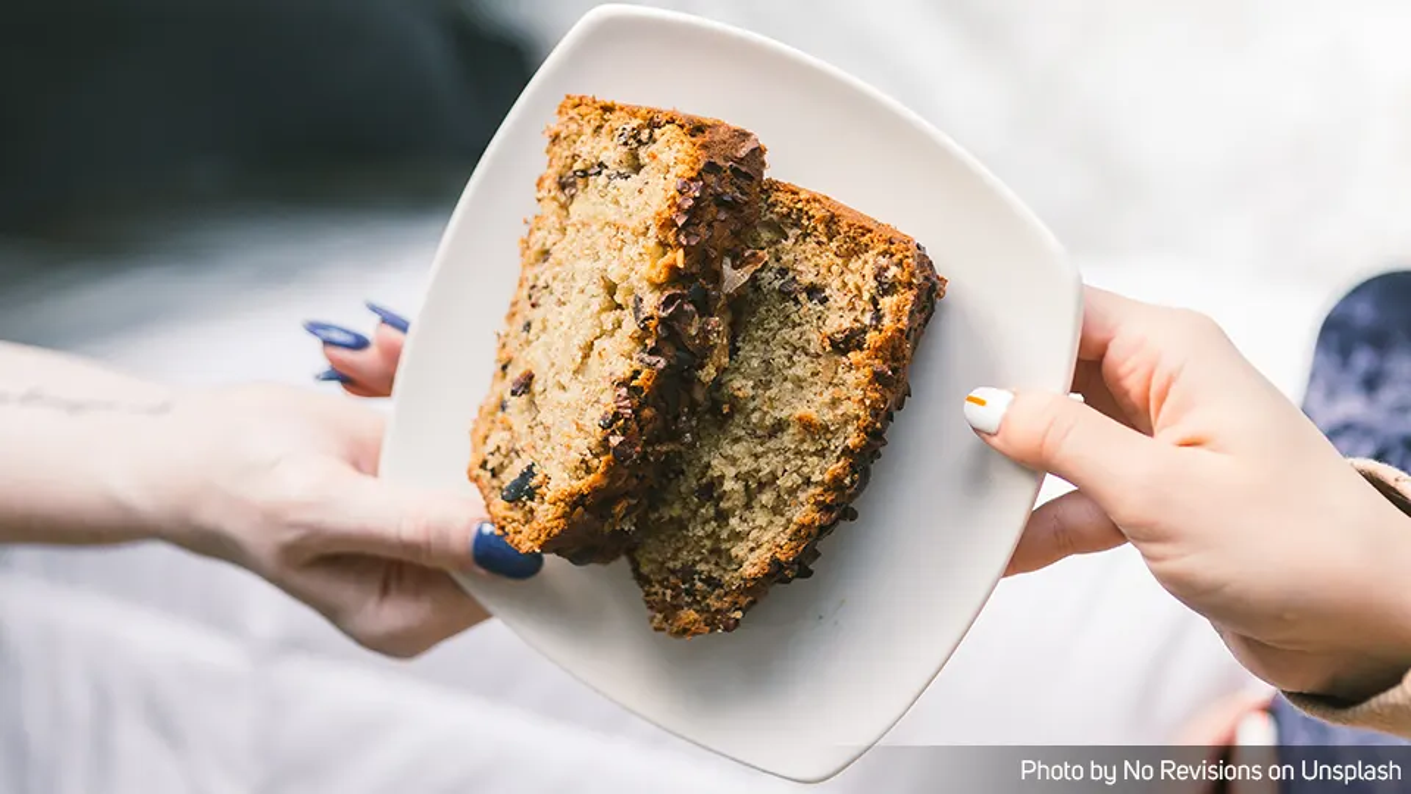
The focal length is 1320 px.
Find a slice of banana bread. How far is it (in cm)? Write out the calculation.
Pixel: (610, 318)
Edges: (540, 547), (676, 115)
Span in the image = sqrt((676 - 540)^2 + (547 - 115)^2) = 453 px
Physical span ≈ 12.0 cm
Depth = focal length * physical span / span in the image = 1320 * 12.0 / 453 = 35.0 cm
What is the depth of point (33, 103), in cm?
51.7
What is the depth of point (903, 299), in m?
0.345
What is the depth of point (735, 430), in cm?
36.0
